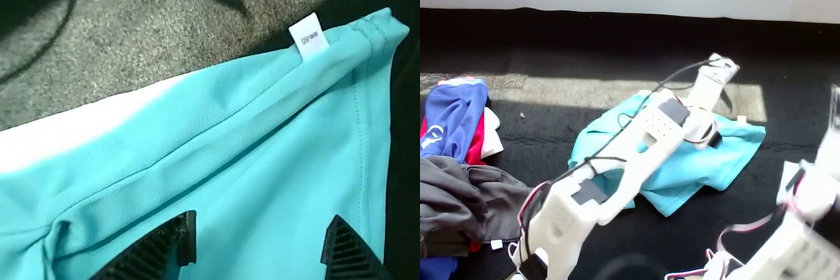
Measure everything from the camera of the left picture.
The breadth of the white label seen at <308, 32> is about 0.5 in.
The white label seen at <308, 32> lies at roughly 6.1 in from the camera.
